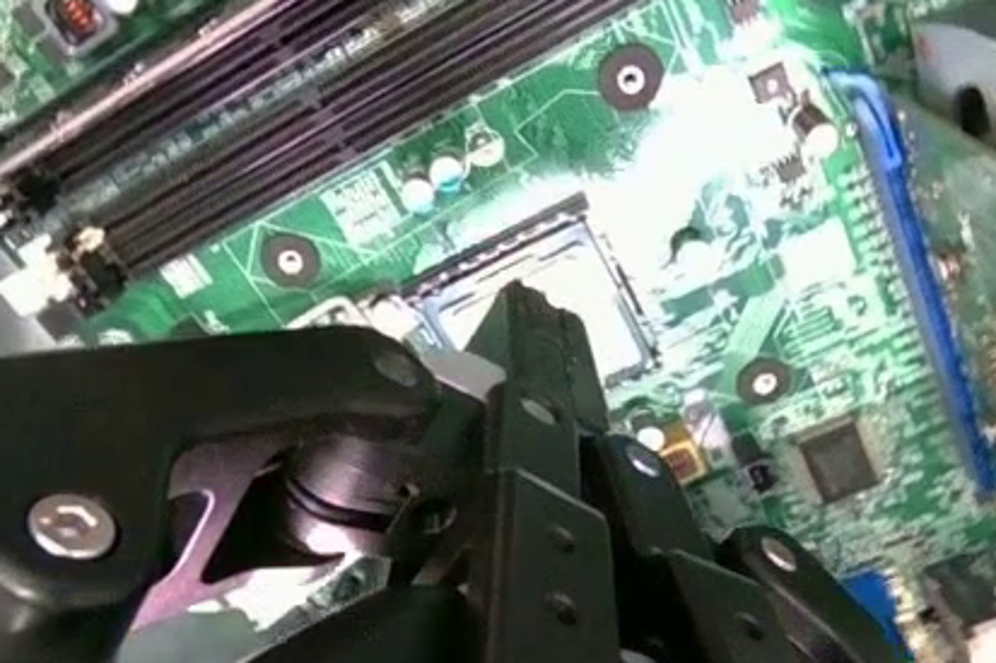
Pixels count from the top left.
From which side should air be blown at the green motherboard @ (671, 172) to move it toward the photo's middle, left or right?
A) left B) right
B
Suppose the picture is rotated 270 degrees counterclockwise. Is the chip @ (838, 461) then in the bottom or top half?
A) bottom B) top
A
